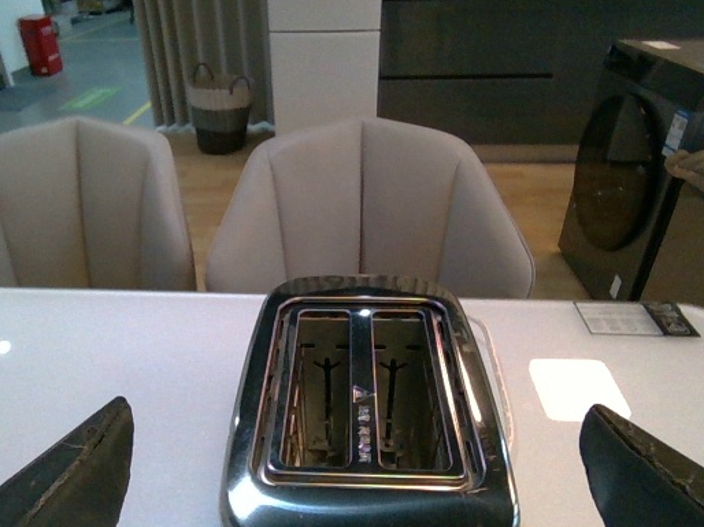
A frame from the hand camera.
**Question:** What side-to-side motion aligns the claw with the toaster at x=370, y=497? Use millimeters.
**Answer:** right 20 millimeters

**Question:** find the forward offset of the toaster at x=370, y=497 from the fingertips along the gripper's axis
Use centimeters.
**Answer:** 10.1 centimeters

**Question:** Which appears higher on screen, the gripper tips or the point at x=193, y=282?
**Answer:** the point at x=193, y=282

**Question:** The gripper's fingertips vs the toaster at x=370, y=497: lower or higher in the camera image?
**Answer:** higher

